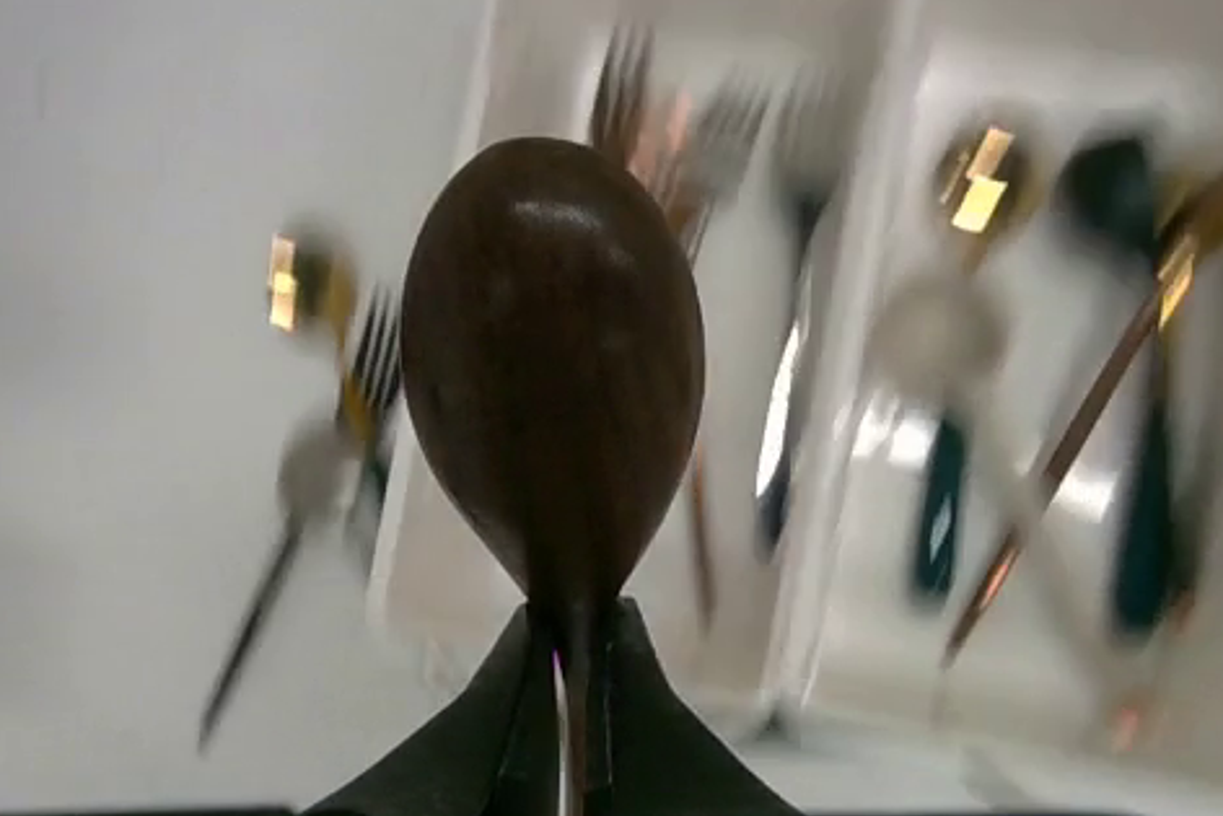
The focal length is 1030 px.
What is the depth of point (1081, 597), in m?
0.374
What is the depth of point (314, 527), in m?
0.452
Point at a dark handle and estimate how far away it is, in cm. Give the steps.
Position in the image: (944, 467)
Opposite edges: (928, 596), (953, 424)
Apparent span = sqrt((953 - 928)^2 + (596 - 424)^2) = 174 px
True span ≈ 6.5 cm
Distance from the camera = focal length * true span / apparent span = 1030 * 6.5 / 174 = 38.5 cm
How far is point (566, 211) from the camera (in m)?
0.103
